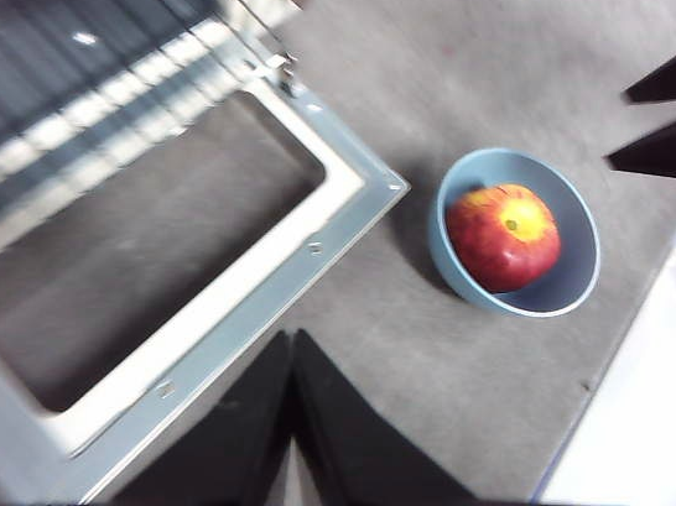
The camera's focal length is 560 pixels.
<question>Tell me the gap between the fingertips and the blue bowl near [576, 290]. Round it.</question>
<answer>The gap is 13 inches.</answer>
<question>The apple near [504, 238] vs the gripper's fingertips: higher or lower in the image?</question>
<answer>The apple near [504, 238] is higher in the image.</answer>
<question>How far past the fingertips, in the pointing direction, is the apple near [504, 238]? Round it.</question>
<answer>9 inches more.</answer>
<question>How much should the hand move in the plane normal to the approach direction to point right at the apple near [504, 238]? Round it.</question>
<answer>It's 5 inches to the right and 3 inches down.</answer>
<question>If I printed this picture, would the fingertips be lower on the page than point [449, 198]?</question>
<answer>Yes.</answer>
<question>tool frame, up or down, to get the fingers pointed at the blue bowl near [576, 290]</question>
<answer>The gripper should go down.</answer>
